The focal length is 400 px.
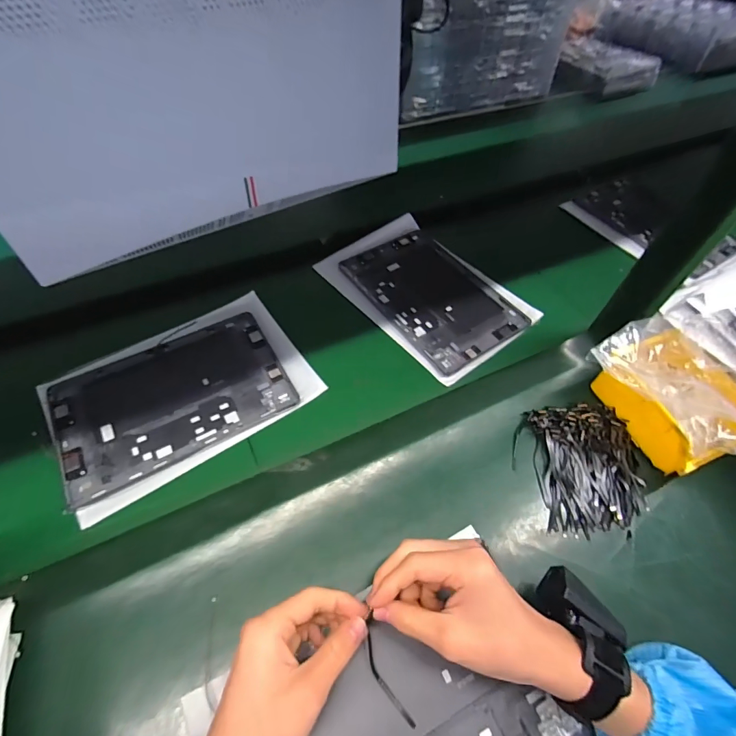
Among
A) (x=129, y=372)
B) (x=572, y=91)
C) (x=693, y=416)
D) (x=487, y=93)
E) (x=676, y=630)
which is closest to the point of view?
(x=676, y=630)

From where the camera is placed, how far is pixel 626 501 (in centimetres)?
42.1

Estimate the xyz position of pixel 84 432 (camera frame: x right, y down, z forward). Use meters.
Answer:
(-0.320, 0.073, 0.451)

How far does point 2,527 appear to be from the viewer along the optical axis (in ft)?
1.274

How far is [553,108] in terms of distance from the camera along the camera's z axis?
3.584 ft

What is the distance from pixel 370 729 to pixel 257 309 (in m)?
0.468

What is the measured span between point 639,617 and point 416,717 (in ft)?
0.754

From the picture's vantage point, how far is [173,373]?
500mm

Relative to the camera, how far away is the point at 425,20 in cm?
76.9

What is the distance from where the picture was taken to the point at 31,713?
31.8 centimetres

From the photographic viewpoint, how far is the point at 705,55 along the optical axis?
1.103 metres

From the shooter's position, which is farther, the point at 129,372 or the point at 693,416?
the point at 129,372

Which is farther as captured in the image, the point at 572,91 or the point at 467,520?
the point at 572,91

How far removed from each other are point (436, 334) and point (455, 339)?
0.088ft

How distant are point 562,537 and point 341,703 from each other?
254 millimetres

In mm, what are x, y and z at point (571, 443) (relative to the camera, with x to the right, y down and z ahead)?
(231, 85, 453)

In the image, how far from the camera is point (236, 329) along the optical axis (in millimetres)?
539

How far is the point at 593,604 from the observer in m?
0.336

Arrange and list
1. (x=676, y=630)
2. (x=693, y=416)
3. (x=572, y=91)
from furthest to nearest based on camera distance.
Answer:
(x=572, y=91) > (x=693, y=416) > (x=676, y=630)

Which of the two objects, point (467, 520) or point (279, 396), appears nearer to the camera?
point (467, 520)

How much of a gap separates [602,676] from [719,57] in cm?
154.8

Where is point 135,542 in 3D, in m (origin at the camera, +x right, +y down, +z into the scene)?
(-0.227, 0.170, 0.388)

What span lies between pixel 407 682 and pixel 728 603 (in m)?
0.336
